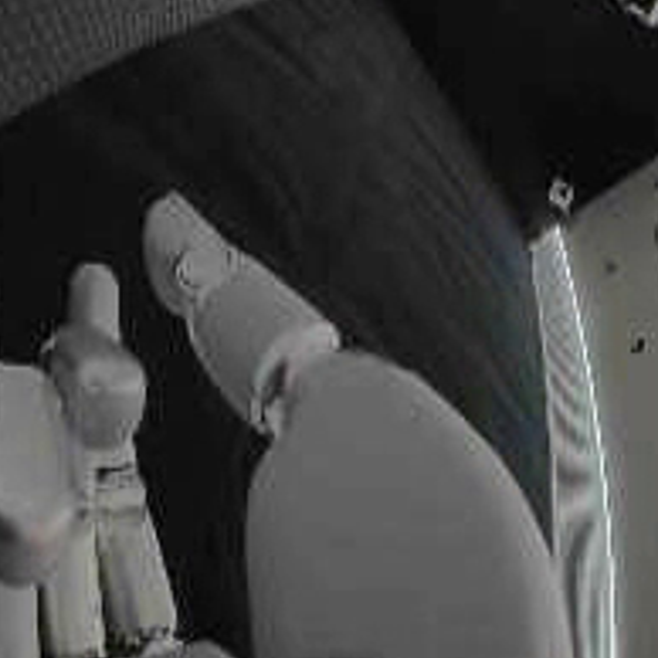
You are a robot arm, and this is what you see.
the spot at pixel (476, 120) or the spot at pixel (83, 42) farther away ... the spot at pixel (476, 120)
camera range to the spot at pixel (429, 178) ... 1.8m
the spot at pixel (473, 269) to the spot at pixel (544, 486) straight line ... 0.7m
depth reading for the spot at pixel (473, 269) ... 1.8m
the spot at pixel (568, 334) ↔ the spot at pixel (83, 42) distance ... 2.4m
